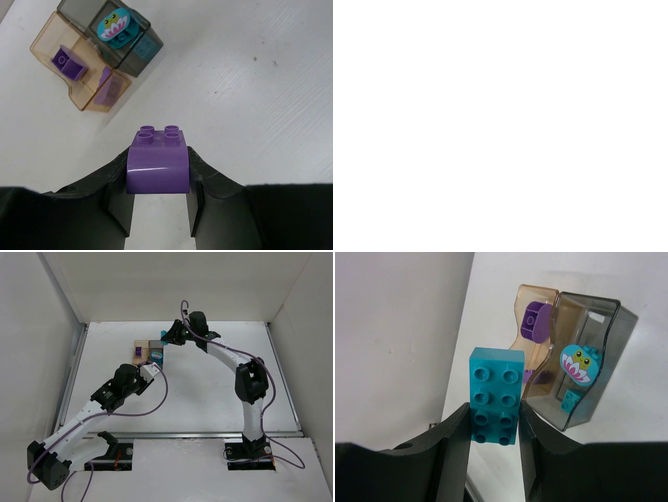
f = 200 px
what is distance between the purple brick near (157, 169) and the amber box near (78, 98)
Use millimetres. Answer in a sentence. From the purple brick near (157, 169) to the amber box near (78, 98) it is 261 millimetres.
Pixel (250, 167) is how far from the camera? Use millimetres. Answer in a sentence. The estimated depth of pixel (250, 167) from the camera is 279 millimetres.
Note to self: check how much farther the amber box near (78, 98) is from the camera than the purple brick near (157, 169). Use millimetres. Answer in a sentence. The additional distance from the camera to the amber box near (78, 98), beyond the purple brick near (157, 169), is 215 millimetres.
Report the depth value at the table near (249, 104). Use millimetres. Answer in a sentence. The table near (249, 104) has a depth from the camera of 283 millimetres.
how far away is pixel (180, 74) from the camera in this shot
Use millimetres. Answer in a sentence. Pixel (180, 74) sits 317 millimetres from the camera.
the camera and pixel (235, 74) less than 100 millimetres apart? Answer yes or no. No.
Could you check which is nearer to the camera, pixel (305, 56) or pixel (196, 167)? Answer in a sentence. Pixel (305, 56) and pixel (196, 167) differ in depth, and the closer of them is pixel (196, 167).
